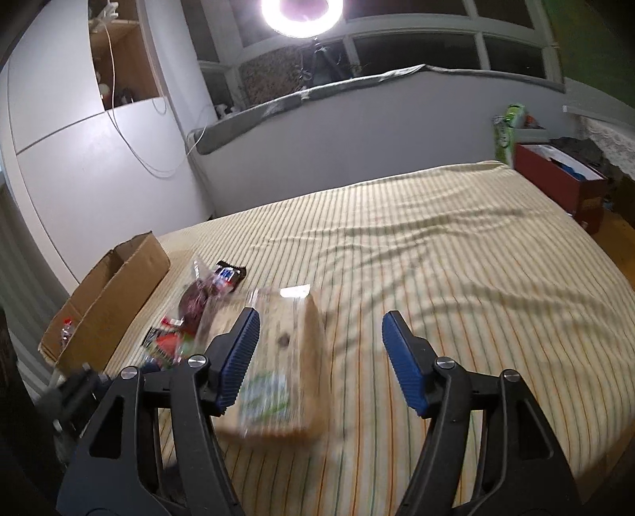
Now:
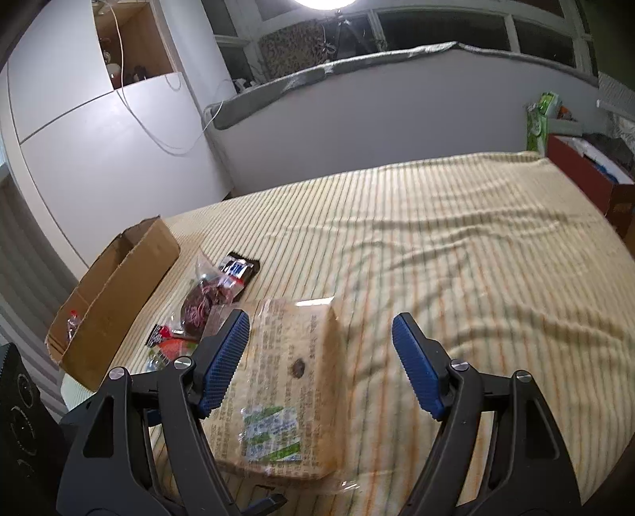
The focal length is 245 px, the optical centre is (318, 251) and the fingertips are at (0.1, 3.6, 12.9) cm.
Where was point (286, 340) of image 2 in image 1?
[273, 318]
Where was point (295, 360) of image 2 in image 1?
[281, 333]
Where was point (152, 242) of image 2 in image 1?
[146, 254]
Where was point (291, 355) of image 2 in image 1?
[278, 329]
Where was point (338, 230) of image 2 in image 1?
[314, 239]
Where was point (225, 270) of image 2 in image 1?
[216, 274]
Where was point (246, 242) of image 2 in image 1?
[233, 253]
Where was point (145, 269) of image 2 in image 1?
[139, 279]
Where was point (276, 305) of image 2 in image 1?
[263, 291]
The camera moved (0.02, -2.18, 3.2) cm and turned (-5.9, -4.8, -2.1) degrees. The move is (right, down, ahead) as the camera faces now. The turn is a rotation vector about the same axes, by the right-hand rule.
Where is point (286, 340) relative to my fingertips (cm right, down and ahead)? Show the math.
In image 1: (273, 318)
Lens distortion: small
With the camera's turn undone = (273, 318) rotated by (5.9, 4.8, 2.1) degrees = (293, 290)
Parallax in y = 290 − 340 = -50 px
Pixels from centre = 290 − 251 = 39 px
Depth = (focal length × move down − pixels from centre × move ahead) ÷ parallax = (245 × (-2.18) − 39 × 3.2) ÷ (-50) = (-534.1 − 124.8) ÷ (-50) = -658.9 ÷ (-50) = 13.2 cm
Right of the camera ≈ -1.8 cm
Down from the camera ≈ 5.0 cm
Offset = (right, down, depth) − fingertips = (-1.8, 5.0, 13.2) − (0.1, 3.6, 12.9) = (-1.9, 1.4, 0.3) cm
Between the fingers? maybe
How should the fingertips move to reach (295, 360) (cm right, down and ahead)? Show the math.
In image 1: (281, 333)
Lens distortion: small
With the camera's turn undone = (281, 333) rotated by (5.9, 4.8, 2.1) degrees = (300, 304)
Parallax in y = 304 − 360 = -56 px
Pixels from centre = 304 − 251 = 53 px
Depth = (focal length × move down − pixels from centre × move ahead) ÷ parallax = (245 × (-2.18) − 53 × 3.2) ÷ (-56) = (-534.1 − 169.6) ÷ (-56) = -703.7 ÷ (-56) = 12.6 cm
Right of the camera ≈ -1.3 cm
Down from the camera ≈ 6.0 cm
Offset = (right, down, depth) − fingertips = (-1.3, 6.0, 12.6) − (0.1, 3.6, 12.9) = (-1.4, 2.4, -0.3) cm
Between the fingers? no
